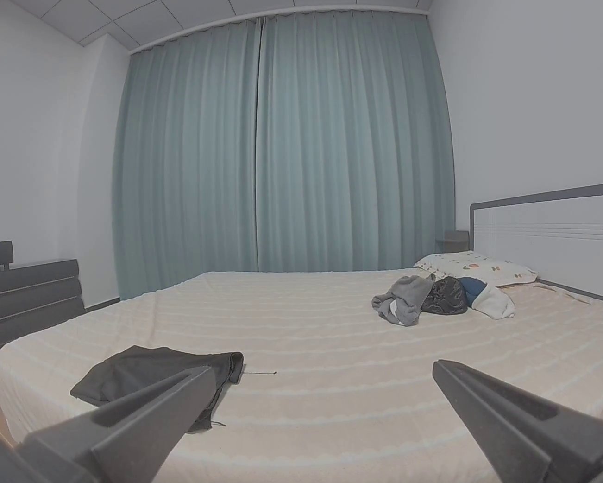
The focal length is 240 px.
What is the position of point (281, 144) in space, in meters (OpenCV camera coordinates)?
(-0.172, -0.798, 1.919)

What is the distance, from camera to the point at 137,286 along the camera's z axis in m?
2.165

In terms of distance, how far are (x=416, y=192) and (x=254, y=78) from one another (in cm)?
173.3

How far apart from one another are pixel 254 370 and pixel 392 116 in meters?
2.065

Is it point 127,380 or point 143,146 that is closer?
point 127,380

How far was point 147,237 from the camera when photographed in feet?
6.982

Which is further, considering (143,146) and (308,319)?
(143,146)

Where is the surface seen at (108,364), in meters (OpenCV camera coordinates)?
(-0.438, 0.267, 0.417)

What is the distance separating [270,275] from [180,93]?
200.5cm

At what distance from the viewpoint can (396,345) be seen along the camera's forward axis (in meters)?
0.537

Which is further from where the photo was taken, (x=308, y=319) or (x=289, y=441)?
(x=308, y=319)

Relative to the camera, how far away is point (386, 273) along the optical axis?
4.724ft

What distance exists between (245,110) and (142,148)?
114.5 centimetres

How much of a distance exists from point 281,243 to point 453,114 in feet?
5.969

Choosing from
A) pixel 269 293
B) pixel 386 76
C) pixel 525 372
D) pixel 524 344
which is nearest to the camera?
pixel 525 372

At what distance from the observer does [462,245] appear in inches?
61.96

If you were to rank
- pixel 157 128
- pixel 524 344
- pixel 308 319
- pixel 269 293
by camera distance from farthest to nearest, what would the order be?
pixel 157 128
pixel 269 293
pixel 308 319
pixel 524 344

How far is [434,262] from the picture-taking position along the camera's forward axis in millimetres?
1326

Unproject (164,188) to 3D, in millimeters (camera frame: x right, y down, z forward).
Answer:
(-1291, -501, 2082)

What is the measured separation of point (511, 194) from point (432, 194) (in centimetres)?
75.2

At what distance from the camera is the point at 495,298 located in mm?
616

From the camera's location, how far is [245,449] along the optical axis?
261 mm

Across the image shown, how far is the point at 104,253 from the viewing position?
206.1 centimetres
